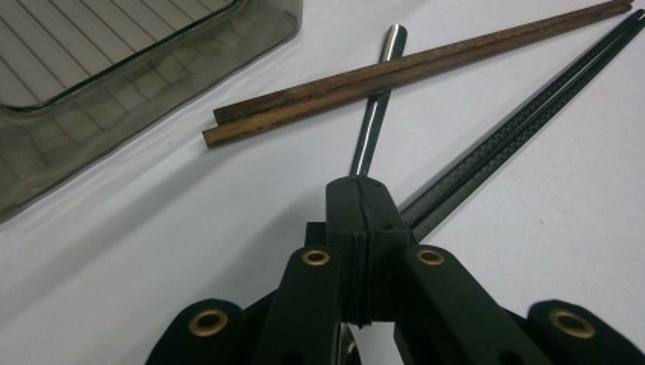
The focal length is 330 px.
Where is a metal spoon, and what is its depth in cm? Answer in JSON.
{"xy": [378, 98], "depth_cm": 14.9}
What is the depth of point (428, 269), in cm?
6.6
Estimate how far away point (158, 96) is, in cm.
12.3
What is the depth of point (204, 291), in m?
0.108
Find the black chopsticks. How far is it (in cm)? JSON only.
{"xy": [525, 107], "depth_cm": 15.4}
